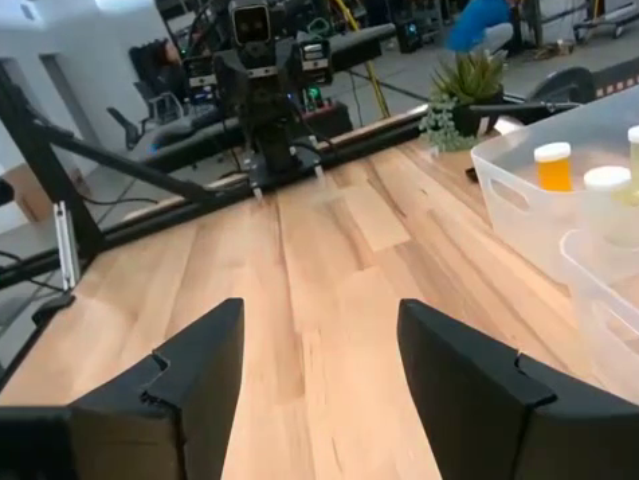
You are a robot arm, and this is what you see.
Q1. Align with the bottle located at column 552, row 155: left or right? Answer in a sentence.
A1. Relative to the gripper, the bottle located at column 552, row 155 is on the right.

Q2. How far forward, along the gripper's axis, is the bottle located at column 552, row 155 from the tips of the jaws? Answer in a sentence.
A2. In the pointing direction, the distance still to close between the jaws and the bottle located at column 552, row 155 is 265 millimeters.

